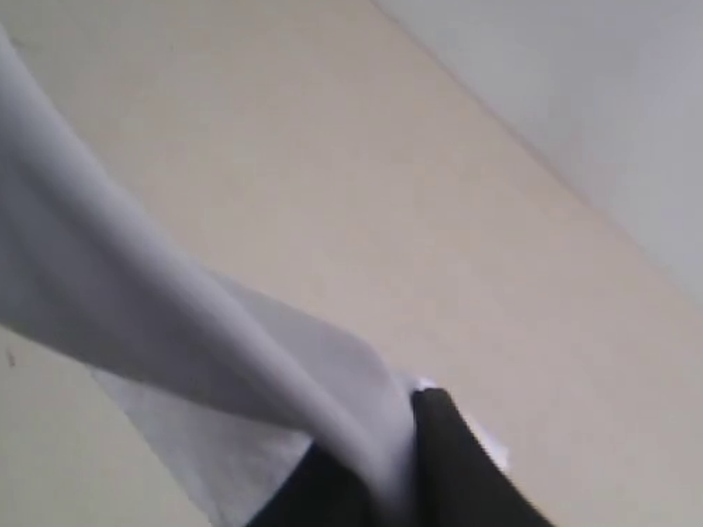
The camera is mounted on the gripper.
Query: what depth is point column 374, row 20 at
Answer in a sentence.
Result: Measured from the camera, point column 374, row 20 is 721 millimeters away.
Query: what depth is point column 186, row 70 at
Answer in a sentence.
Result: Measured from the camera, point column 186, row 70 is 629 millimeters away.
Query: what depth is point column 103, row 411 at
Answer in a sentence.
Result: Measured from the camera, point column 103, row 411 is 477 millimeters away.
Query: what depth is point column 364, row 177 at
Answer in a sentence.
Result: Measured from the camera, point column 364, row 177 is 614 millimeters away.
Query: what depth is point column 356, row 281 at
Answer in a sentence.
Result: Measured from the camera, point column 356, row 281 is 561 millimeters away.
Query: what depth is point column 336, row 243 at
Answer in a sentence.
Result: Measured from the camera, point column 336, row 243 is 575 millimeters away.
